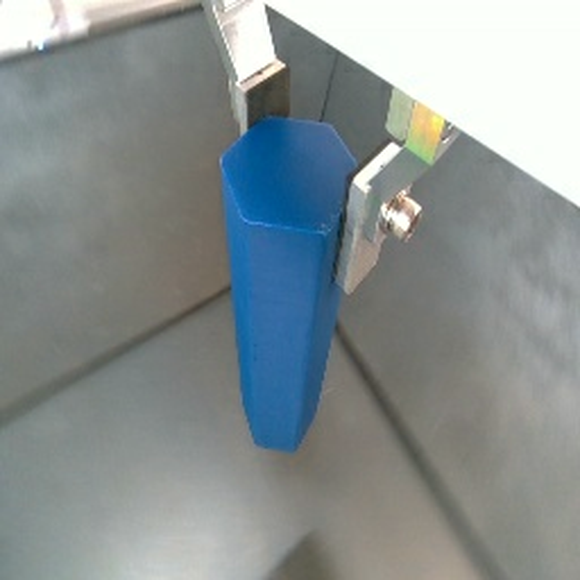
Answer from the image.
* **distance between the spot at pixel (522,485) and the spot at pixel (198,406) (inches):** 11
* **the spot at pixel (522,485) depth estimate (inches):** 11
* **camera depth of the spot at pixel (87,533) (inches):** 11
